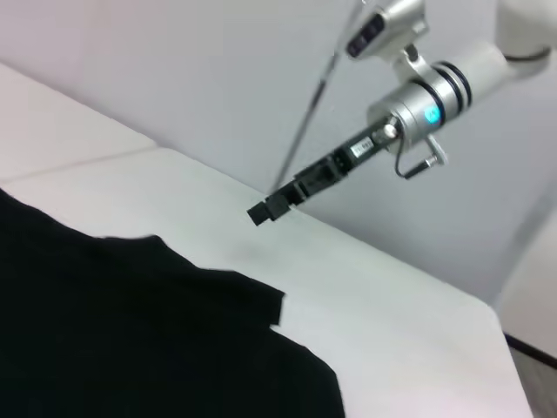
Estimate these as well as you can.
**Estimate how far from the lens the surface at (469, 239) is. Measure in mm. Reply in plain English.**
Measured from the camera, the surface at (469, 239) is 813 mm away.

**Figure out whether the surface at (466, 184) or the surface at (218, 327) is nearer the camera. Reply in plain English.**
Comparing the surface at (218, 327) with the surface at (466, 184), the nearer to the camera is the surface at (218, 327).

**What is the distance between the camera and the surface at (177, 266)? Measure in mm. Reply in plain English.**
The distance between the camera and the surface at (177, 266) comes out to 508 mm.

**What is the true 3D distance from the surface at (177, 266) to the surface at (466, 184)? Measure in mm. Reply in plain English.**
Measured point to point, the surface at (177, 266) and the surface at (466, 184) are 486 mm apart.

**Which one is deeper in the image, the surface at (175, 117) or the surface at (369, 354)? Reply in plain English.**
Looking at the surface at (369, 354) and the surface at (175, 117), the one further back is the surface at (175, 117).

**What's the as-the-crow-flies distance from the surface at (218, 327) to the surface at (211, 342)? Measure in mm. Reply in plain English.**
The surface at (218, 327) and the surface at (211, 342) sit about 22 mm from each other.

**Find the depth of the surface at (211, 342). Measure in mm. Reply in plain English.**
The distance from the camera to the surface at (211, 342) is 421 mm.

